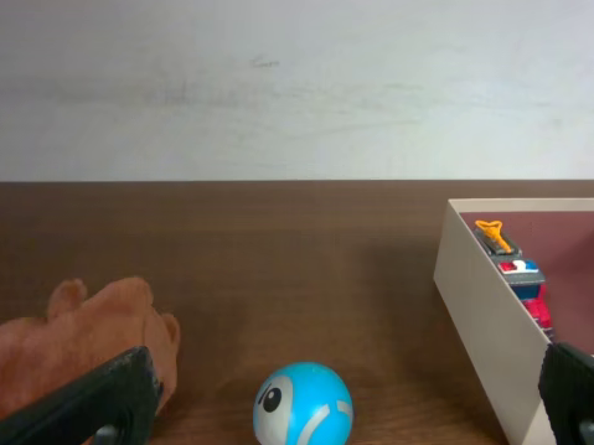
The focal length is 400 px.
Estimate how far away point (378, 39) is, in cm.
53.5
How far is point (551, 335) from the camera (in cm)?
34.3
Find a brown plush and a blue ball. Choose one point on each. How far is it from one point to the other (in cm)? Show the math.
Brown plush: at (39, 352), depth ≈ 22.2 cm
Blue ball: at (304, 400), depth ≈ 21.9 cm
Gap in the image plane ≈ 15.1 cm
Depth gap = 22.2 - 21.9 = 0.3 cm
Straight-line distance = sqrt(gap in the image plane^2 + depth gap^2) = sqrt(15.1^2 + 0.3^2) = 15.1 cm
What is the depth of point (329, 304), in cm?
37.5
